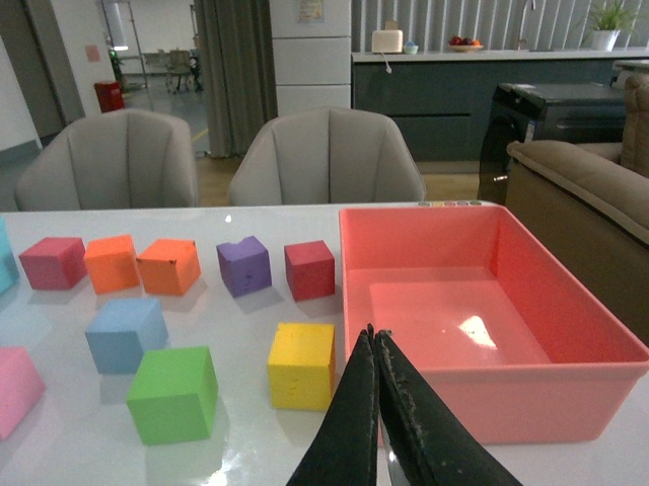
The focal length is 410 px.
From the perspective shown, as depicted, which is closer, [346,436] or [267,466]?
[346,436]

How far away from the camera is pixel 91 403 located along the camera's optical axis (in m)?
0.425

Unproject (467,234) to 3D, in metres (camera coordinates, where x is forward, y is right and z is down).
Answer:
(0.605, 0.214, -0.020)

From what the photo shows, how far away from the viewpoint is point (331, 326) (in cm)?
42.6

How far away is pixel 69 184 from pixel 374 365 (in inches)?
46.30

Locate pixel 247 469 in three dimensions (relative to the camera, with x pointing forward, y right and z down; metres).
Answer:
(0.359, -0.069, 0.198)

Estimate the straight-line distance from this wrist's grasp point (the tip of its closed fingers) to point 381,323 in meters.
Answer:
0.437

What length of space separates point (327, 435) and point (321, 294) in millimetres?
515

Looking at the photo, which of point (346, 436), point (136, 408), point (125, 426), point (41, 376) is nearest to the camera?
point (346, 436)

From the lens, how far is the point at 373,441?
6.5 centimetres

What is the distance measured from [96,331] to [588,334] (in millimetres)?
500

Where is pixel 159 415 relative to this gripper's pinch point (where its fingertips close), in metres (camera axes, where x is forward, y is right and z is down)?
(0.262, -0.157, 0.129)

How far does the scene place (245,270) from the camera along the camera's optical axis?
573mm

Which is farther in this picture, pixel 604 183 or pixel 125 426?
pixel 604 183

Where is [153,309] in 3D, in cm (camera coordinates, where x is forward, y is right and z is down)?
(46.6, -19.9, 7.1)

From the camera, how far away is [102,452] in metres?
0.377

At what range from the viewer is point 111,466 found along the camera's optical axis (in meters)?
0.365

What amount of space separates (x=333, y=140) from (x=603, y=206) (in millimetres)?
774

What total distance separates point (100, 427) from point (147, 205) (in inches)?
30.34

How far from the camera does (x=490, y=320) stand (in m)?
0.521

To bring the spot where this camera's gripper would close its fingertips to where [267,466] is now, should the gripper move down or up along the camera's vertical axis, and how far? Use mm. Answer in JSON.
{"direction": "down", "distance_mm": 174}

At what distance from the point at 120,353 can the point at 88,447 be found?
9.6cm

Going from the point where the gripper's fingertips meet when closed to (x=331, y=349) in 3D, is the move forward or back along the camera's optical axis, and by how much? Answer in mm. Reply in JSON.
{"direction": "forward", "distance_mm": 297}

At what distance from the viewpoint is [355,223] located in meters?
0.602

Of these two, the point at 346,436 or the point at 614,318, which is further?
the point at 614,318

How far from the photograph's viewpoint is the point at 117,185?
1.065 meters

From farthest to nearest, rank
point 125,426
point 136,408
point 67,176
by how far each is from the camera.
point 67,176, point 125,426, point 136,408
